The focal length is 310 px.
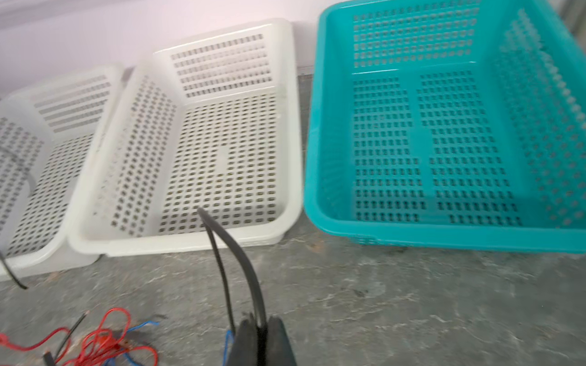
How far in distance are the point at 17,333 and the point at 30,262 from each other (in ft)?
0.50

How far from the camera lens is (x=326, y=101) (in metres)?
0.37

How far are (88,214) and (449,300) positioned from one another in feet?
1.30

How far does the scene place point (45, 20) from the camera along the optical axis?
52.4 cm

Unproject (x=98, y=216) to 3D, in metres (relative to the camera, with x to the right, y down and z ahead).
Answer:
(-0.234, 0.037, 0.344)

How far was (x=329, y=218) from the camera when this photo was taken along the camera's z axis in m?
0.28

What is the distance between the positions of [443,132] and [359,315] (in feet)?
0.83

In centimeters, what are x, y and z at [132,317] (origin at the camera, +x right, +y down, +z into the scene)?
(-19.9, 15.4, 36.6)

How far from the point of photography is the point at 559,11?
47.9 cm

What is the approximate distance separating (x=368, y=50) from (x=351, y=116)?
0.11 m

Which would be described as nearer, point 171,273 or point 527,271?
point 527,271

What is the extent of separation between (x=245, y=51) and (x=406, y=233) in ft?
1.22

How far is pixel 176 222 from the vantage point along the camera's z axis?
418 mm

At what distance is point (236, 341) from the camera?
83 mm

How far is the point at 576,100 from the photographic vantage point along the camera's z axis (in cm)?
31.8

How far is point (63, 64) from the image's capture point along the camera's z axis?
60.4 centimetres

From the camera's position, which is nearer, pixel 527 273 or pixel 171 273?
pixel 527 273

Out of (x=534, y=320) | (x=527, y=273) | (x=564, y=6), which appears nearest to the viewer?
(x=534, y=320)

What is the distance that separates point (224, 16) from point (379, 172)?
1.174 ft

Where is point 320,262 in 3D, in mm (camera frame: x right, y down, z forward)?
(29, 84, 366)

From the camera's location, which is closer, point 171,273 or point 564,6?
point 171,273

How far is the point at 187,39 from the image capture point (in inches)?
18.99

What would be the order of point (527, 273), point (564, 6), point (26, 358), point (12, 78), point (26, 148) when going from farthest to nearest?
point (12, 78)
point (26, 148)
point (564, 6)
point (26, 358)
point (527, 273)
